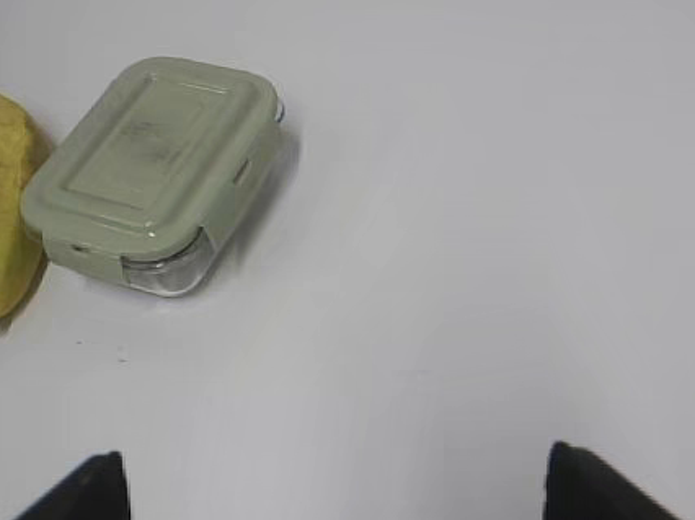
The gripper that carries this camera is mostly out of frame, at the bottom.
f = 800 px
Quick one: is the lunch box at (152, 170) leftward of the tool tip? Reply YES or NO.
YES
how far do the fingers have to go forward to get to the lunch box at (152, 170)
I'd say 0.31 m.
